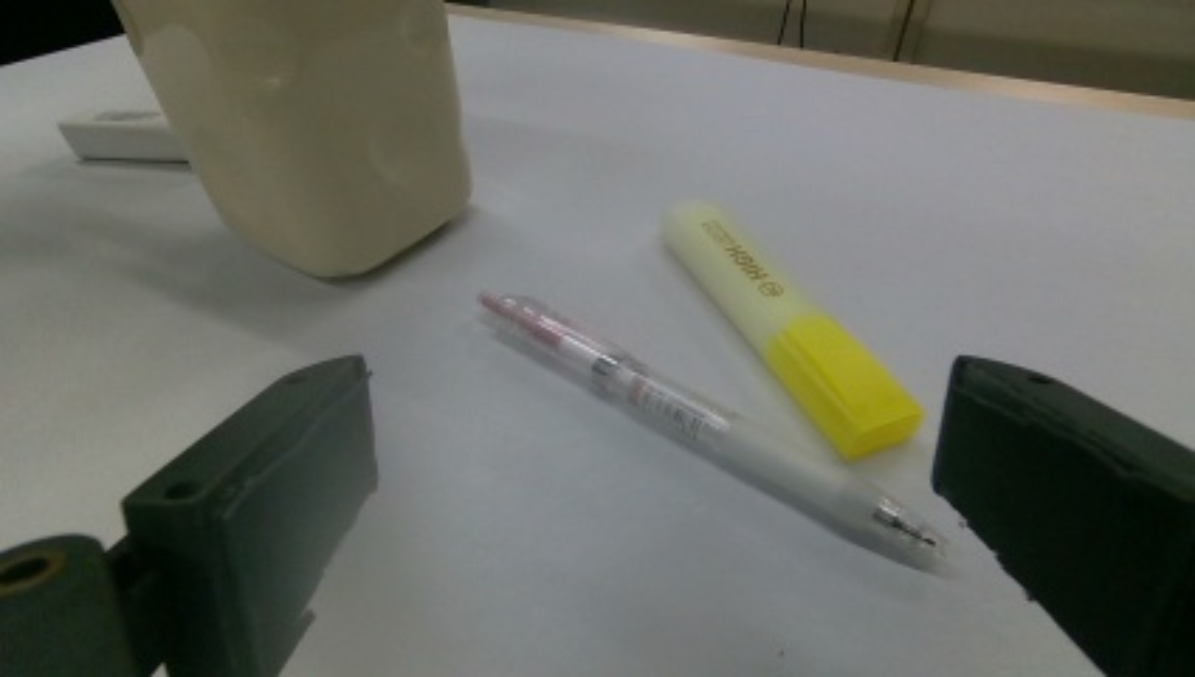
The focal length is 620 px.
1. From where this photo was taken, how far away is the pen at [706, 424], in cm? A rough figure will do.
Depth: 16 centimetres.
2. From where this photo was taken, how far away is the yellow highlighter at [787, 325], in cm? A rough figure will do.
Depth: 18 centimetres.
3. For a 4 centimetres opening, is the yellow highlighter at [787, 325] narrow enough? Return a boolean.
true
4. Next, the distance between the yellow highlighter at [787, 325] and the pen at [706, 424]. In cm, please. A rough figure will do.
Looks like 4 centimetres.
